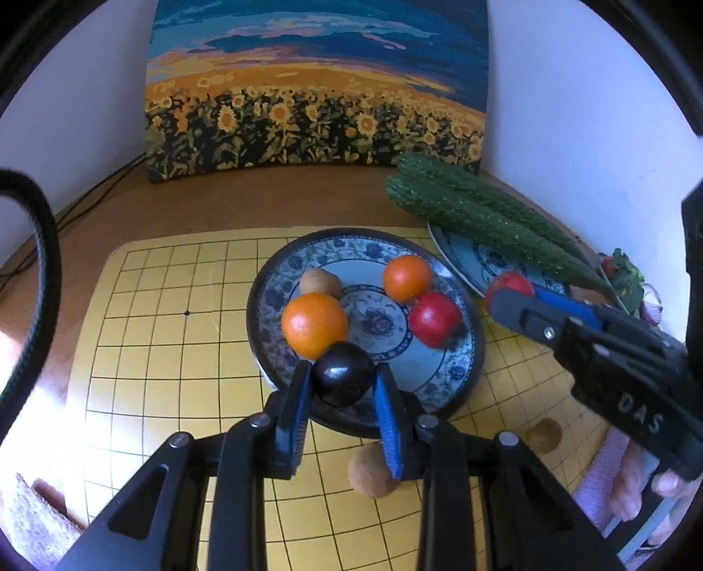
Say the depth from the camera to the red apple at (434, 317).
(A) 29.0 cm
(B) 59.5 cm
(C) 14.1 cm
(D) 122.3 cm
(C) 14.1 cm
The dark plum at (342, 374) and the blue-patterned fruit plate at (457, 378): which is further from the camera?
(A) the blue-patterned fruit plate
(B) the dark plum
(A) the blue-patterned fruit plate
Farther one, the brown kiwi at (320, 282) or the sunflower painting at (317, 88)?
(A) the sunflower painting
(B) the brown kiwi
(A) the sunflower painting
